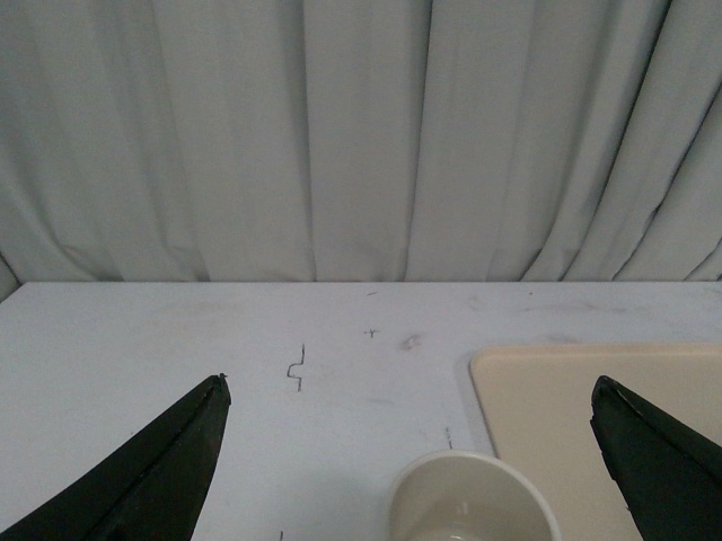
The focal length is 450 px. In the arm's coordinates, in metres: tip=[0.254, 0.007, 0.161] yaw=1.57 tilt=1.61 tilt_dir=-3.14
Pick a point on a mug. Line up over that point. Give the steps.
Mug: at (470, 502)
Where the gripper would land: below the image
Error right in the image ≈ 0.070 m
Error up in the image ≈ 0.115 m
Image right, in the arm's axes = (cos(yaw), sin(yaw)) = (cos(1.57), sin(1.57)) = (0.001, 1.000)
Image up, in the arm's axes = (-sin(yaw), cos(yaw)) = (-1.000, 0.001)
Move = error right × image right + error up × image up = 0.070 × (0.001, 1.000) + 0.115 × (-1.000, 0.001) = (-0.115, 0.070) m
Target = tip + move = (0.254, 0.007) + (-0.115, 0.070) = (0.139, 0.077) m
Length of the move = √((-0.115)² + 0.070²) = 0.135 m
Lined up before moving (within 0.02 m)? 0.135 ≥ 0.02, so no
